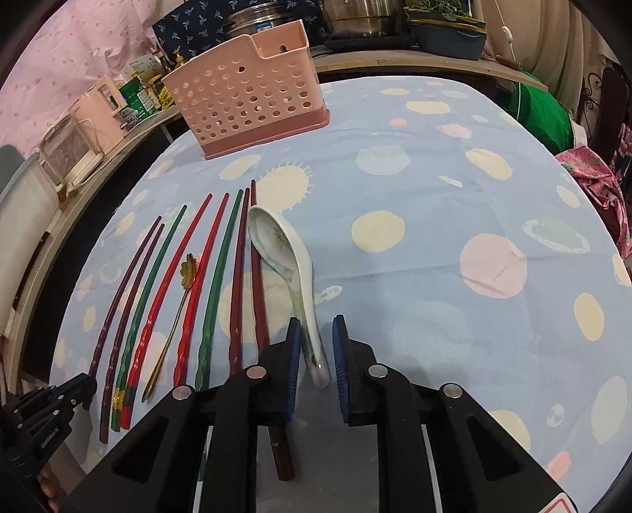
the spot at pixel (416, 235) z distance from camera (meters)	0.145
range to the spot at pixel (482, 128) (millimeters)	203
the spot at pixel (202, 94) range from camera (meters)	0.218
